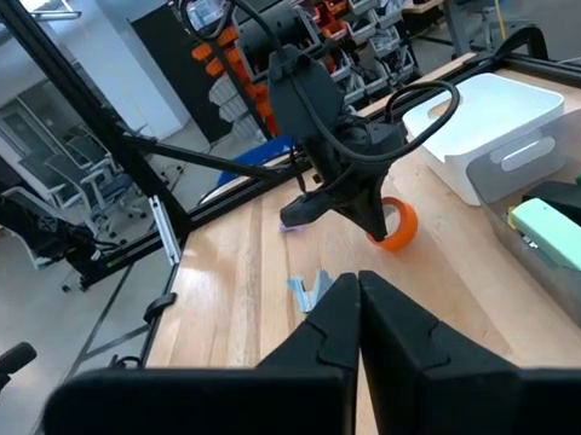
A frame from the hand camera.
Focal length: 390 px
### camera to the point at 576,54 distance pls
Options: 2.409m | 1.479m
2.409m

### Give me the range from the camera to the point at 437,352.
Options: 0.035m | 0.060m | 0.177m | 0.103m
0.060m

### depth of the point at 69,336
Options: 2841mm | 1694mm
2841mm

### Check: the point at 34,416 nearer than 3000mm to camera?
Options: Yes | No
Yes

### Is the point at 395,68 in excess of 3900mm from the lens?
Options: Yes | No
No

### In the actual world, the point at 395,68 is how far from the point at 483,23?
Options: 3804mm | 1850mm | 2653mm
1850mm

